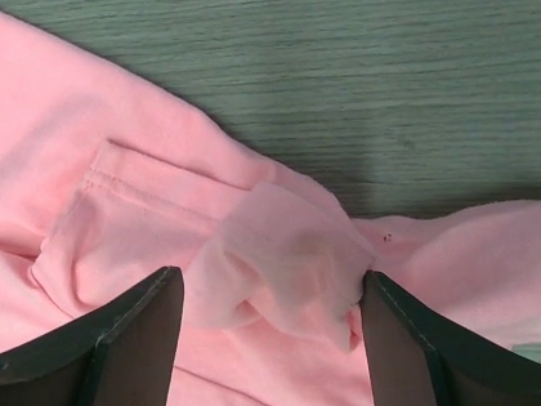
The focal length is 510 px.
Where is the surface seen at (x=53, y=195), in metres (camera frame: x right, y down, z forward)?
(-0.101, -0.004, 0.237)

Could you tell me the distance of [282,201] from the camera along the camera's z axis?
17.8 cm

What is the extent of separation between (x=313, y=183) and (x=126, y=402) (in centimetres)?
13.3

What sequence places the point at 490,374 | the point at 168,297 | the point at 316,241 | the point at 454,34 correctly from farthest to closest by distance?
the point at 454,34 > the point at 316,241 > the point at 168,297 > the point at 490,374

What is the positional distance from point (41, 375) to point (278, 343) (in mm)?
160

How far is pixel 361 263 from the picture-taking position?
0.170m

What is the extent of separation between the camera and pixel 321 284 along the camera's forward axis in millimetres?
177

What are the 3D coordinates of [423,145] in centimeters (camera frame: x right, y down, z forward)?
(6.2, -2.4, 20.6)

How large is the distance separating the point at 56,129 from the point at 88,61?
3.6cm

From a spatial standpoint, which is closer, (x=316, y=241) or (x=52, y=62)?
(x=316, y=241)

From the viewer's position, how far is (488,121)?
0.654 feet

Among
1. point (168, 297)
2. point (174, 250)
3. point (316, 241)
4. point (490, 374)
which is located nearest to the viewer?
point (490, 374)

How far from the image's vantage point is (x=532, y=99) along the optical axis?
19.5 cm

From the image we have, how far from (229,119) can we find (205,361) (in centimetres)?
11.0

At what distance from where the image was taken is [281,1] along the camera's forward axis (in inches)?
8.30

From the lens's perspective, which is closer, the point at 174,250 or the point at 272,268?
the point at 272,268

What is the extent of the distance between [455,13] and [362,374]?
6.01 inches

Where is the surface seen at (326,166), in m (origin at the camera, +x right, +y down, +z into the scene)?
(0.024, -0.015, 0.215)

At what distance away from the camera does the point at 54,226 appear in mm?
226

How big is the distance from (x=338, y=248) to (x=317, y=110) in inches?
2.72

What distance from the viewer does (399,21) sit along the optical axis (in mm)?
202

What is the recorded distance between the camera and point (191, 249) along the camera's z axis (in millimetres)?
217
